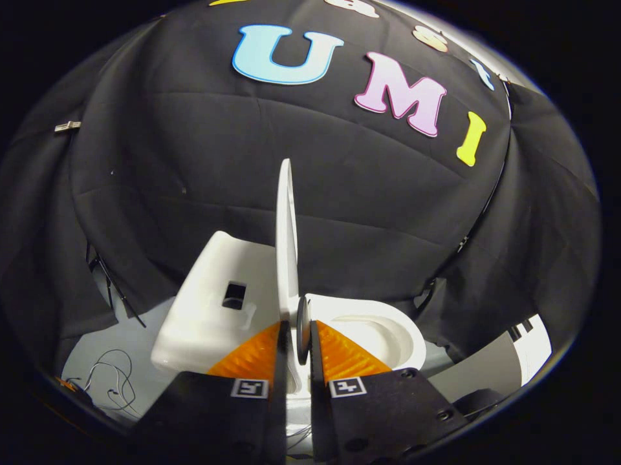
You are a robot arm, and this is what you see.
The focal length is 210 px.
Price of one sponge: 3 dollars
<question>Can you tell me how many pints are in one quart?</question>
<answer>Two pints.</answer>
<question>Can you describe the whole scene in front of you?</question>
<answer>My gripper, with its orange ridged fingers, is at a white toilet-shaped object with its lid raised. Behind it hangs a dark cloth decorated with colourful letters, including a blue U, a pink M and a yellow I. The floor is light grey, with some thin cables lying on the left.</answer>
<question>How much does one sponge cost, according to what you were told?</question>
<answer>One sponge costs 3 dollars.</answer>
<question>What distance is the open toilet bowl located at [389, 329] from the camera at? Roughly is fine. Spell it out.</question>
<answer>six hundred nine millimetres</answer>
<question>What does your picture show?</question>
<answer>It shows my orange-fingered gripper at a white toilet-shaped object with a raised lid, in front of a dark cloth with colourful letters on it.</answer>
